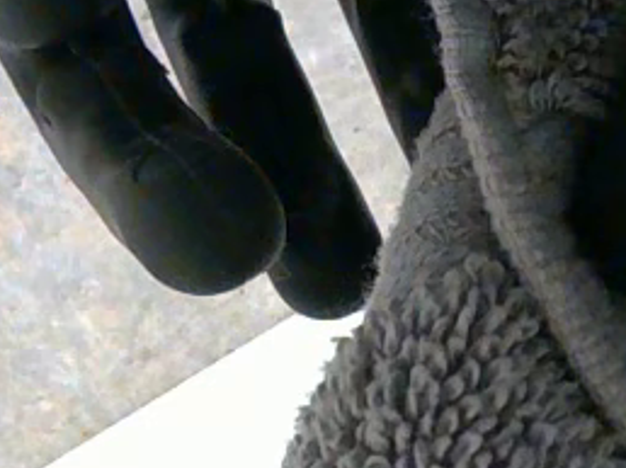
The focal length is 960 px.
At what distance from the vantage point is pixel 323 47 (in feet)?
2.134

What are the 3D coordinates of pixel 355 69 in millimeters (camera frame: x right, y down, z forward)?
(30, -110, 656)

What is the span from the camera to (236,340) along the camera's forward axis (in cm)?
66.7

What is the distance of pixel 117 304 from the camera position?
65.2cm

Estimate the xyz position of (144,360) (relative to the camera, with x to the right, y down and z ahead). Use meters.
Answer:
(-0.110, 0.085, 0.660)

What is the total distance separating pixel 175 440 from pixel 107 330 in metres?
0.111

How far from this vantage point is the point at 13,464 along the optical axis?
2.160 ft

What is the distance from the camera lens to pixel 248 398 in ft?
1.878

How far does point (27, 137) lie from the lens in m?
0.630

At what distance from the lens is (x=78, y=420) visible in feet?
2.164

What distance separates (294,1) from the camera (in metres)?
0.644

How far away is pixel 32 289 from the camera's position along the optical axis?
64.4cm

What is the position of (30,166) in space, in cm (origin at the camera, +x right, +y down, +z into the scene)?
(-17.0, -4.0, 63.2)
